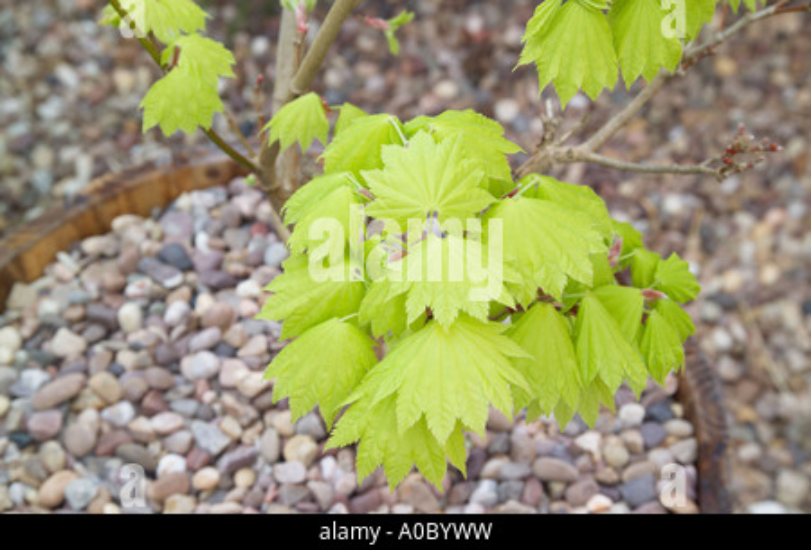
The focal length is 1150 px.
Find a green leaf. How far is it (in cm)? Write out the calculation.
Pixel: (447, 375)
Opposite edges: (350, 397), (525, 356)
Size in the image = √((525 - 350)² + (397 - 356)²) = 180 px
Actual size ≈ 5.9 cm
Distance = focal length · actual size / size in the image = 1150 · 5.9 / 180 = 37.7 cm
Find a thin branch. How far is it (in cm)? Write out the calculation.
Pixel: (633, 165)
Opposite edges: (555, 155), (718, 174)
Size in the image = √((718 - 555)² + (174 - 155)²) = 164 px
Actual size ≈ 7.4 cm
Distance = focal length · actual size / size in the image = 1150 · 7.4 / 164 = 51.9 cm
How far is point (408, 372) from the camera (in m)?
0.38
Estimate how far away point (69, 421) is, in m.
0.57
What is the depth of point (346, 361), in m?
0.41
